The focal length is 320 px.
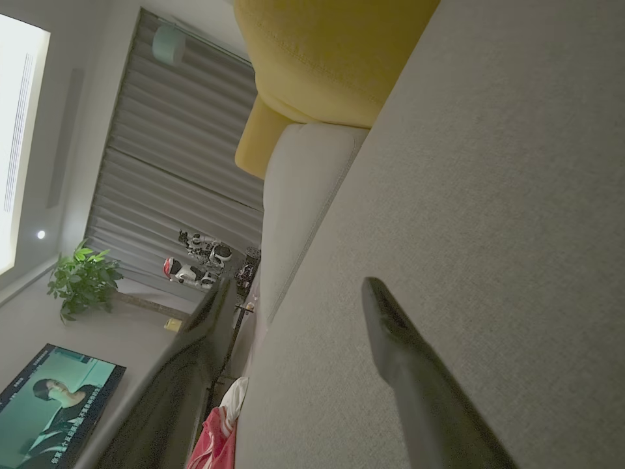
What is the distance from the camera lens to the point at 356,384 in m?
0.25

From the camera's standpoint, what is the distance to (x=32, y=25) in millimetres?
2326

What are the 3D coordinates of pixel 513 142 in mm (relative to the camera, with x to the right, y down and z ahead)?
(124, -56, 207)

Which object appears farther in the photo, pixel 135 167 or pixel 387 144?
pixel 135 167

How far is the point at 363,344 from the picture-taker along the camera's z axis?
25.8 centimetres

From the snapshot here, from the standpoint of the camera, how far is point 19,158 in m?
2.72

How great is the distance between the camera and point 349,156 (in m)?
0.72

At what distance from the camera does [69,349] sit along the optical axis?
2755 mm

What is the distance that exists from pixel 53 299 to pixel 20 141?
159.9 centimetres

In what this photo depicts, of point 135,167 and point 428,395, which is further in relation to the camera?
point 135,167

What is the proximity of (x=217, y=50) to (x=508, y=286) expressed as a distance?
12.788 ft

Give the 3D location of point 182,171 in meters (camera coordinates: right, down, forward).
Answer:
(-1.502, -0.724, 3.706)

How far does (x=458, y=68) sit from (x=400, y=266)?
0.19 meters

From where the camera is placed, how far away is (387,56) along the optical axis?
58.8 centimetres

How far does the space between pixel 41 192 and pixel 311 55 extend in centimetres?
381.1

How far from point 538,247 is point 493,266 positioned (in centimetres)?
2.5

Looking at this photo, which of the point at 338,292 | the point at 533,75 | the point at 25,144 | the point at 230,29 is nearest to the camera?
the point at 533,75

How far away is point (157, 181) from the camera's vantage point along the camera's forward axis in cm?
370.4

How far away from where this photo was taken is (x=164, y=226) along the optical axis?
12.686 feet

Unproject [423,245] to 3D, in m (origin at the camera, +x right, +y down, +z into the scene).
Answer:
(0.082, 0.008, 0.244)

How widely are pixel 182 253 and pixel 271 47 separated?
379.2 cm

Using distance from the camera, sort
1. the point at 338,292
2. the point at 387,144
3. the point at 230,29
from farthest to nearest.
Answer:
the point at 230,29
the point at 387,144
the point at 338,292
